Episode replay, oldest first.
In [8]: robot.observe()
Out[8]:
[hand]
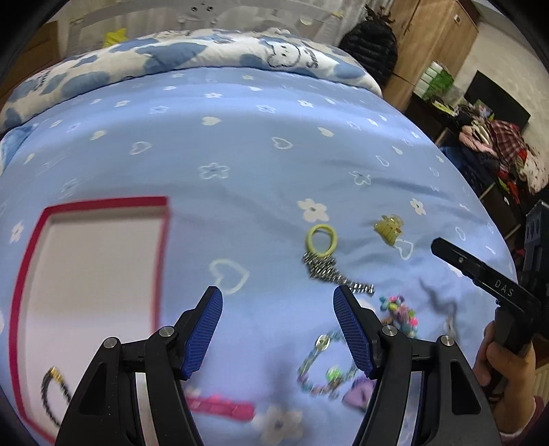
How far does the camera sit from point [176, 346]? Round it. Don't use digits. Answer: seven centimetres
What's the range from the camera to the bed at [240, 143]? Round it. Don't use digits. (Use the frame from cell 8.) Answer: thirty-three centimetres
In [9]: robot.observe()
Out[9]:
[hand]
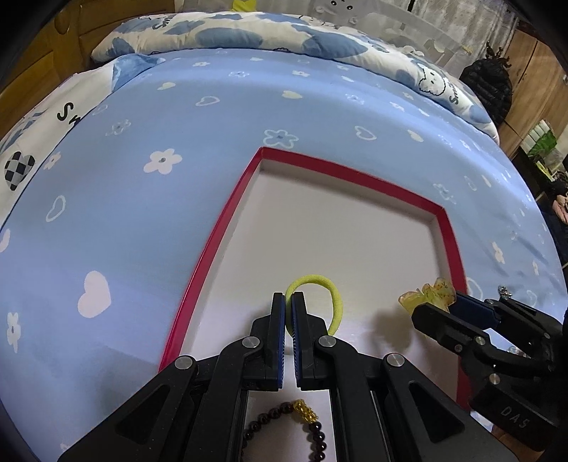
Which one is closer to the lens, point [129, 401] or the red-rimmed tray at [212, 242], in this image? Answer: point [129, 401]
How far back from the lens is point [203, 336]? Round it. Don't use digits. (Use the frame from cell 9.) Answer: twelve centimetres
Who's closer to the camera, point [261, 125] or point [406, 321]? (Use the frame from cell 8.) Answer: point [406, 321]
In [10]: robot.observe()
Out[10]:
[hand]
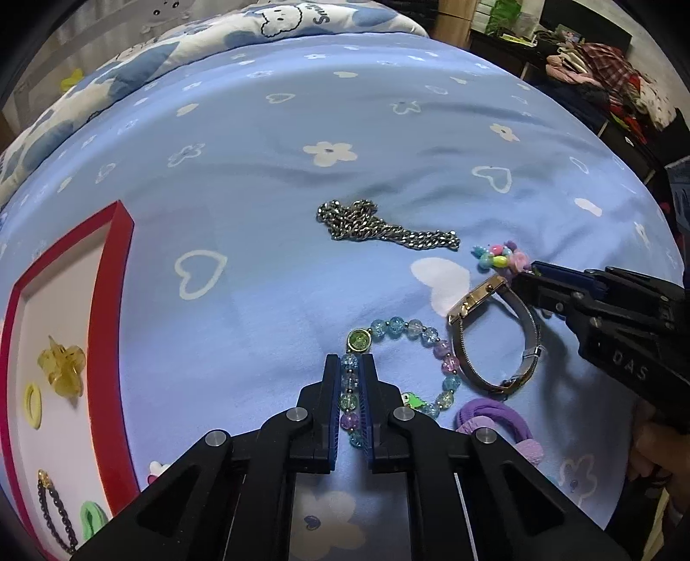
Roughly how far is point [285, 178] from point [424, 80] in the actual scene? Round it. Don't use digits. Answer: thirty-four centimetres
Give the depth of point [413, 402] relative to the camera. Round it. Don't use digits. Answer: ten centimetres
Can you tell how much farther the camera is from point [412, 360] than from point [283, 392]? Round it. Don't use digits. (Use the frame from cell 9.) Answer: two centimetres
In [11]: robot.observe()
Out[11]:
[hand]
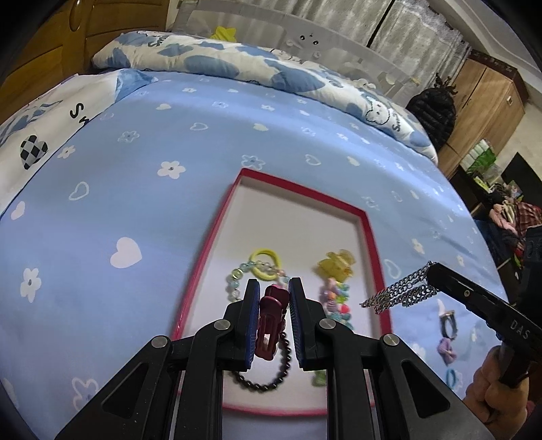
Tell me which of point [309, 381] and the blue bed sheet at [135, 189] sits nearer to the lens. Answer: point [309, 381]
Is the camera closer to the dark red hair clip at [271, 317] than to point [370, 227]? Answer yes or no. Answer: yes
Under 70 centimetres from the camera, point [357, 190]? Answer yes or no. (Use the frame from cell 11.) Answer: yes
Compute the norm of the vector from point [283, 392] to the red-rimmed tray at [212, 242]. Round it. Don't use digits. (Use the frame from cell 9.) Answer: ten centimetres
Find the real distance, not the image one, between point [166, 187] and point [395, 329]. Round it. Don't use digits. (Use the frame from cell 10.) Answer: twenty centimetres
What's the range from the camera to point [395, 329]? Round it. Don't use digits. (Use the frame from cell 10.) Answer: twelve centimetres
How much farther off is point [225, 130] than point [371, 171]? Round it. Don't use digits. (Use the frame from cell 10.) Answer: three centimetres
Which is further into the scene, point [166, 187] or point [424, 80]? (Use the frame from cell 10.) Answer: point [424, 80]
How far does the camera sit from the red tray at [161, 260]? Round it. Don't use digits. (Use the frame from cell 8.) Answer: nineteen centimetres
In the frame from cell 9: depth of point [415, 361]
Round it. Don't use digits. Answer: thirteen centimetres
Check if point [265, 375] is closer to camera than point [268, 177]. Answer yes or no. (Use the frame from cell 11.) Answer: yes
